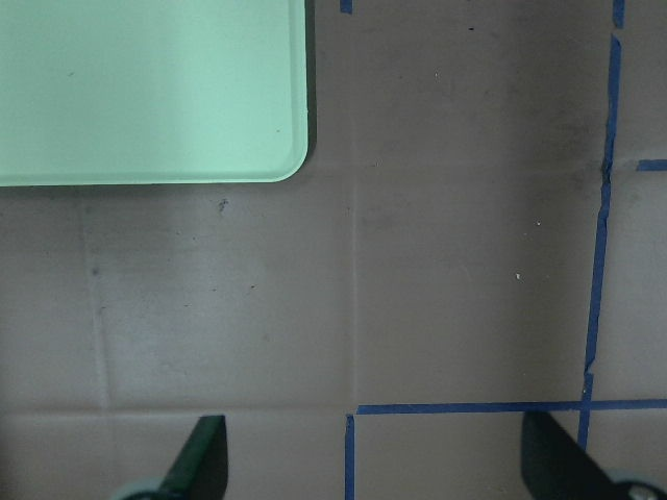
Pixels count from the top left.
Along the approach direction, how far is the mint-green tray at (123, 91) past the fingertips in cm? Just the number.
28.1
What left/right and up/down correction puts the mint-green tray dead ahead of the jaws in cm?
20.0 left; 17.3 up
